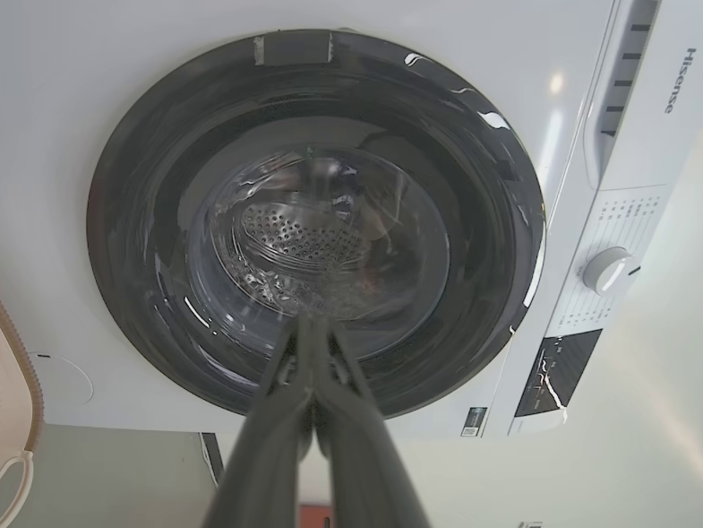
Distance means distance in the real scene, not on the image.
[INFO] range the spot at pixel <648, 232> to the spot at pixel <9, 461>: 74 cm
[INFO] the spot at pixel <648, 232> camera range: 47 cm
[INFO] viewer distance to the spot at pixel <292, 16>: 35 cm
[INFO] 3D distance between the spot at pixel <567, 23> and the spot at pixel <479, 245>: 21 cm
[INFO] the spot at pixel <175, 15> vs the spot at pixel <4, 394> nearer: the spot at pixel <175, 15>
[INFO] the spot at pixel <479, 245> depth (from camera): 46 cm
